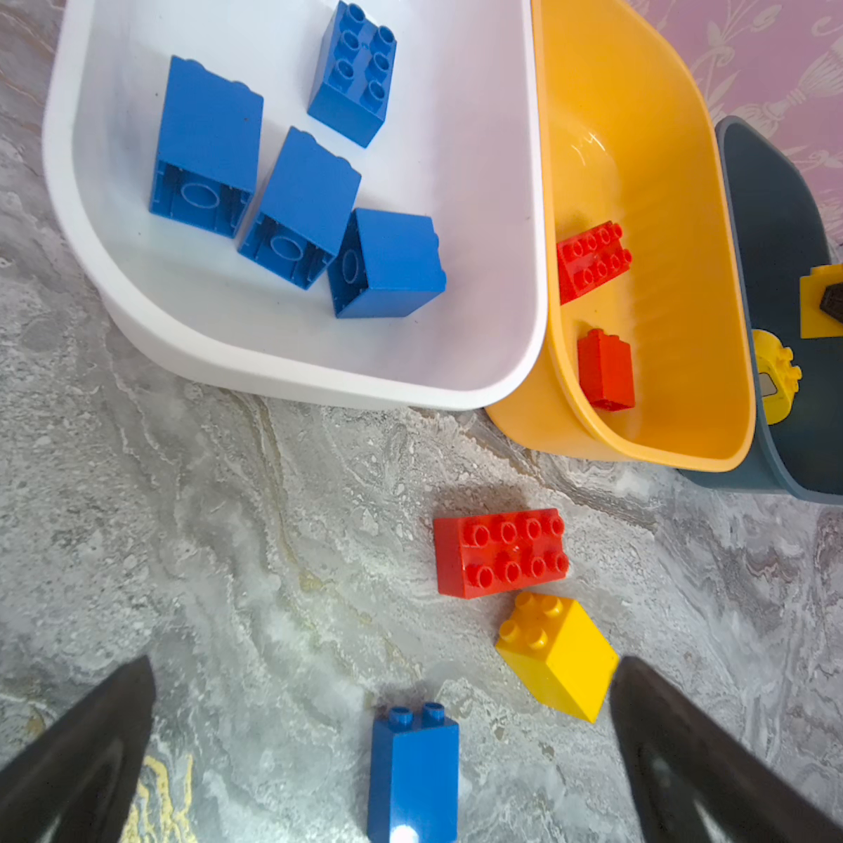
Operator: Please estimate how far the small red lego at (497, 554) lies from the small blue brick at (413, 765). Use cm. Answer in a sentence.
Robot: The small red lego at (497, 554) and the small blue brick at (413, 765) are 8.4 cm apart.
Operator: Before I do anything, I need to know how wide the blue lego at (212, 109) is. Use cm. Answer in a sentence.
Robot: Measured across, the blue lego at (212, 109) comes to 3.1 cm.
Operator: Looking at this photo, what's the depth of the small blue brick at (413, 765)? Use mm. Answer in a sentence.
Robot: From where the picture was taken, the small blue brick at (413, 765) is about 178 mm away.
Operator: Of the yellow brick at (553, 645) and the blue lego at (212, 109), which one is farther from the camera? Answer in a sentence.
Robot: For the blue lego at (212, 109) versus the yellow brick at (553, 645), the deeper object is the yellow brick.
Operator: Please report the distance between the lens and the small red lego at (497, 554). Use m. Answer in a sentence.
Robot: The estimated depth of the small red lego at (497, 554) from the camera is 0.213 m.
